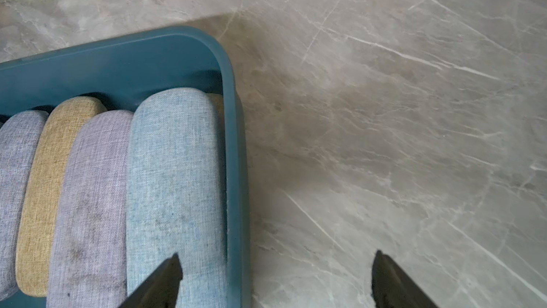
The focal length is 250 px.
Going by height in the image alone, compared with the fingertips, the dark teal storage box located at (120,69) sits higher.
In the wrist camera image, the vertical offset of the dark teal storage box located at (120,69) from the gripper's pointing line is 3.8 cm up.
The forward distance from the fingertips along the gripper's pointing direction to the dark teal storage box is 15.0 cm.
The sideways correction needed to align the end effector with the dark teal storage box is 13.3 cm left.
